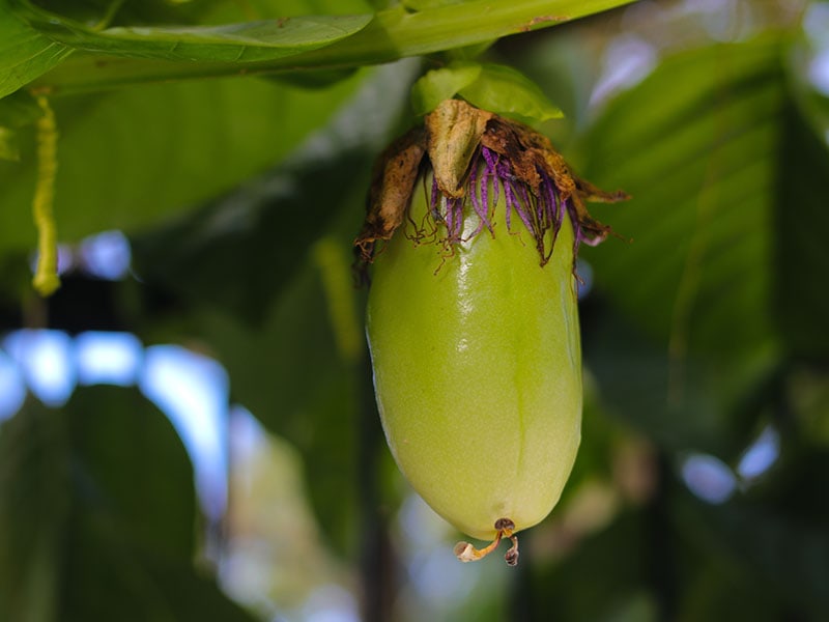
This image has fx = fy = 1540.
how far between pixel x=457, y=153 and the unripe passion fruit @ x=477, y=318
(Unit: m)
Approximately 0.046 m.
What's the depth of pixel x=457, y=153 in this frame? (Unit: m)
Roughly 0.417 m from the viewpoint.
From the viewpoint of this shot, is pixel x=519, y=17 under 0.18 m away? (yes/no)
no
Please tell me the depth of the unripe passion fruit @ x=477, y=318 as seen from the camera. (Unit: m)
I'd estimate 0.407 m.
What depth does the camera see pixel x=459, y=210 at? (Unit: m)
I'd estimate 0.418 m.
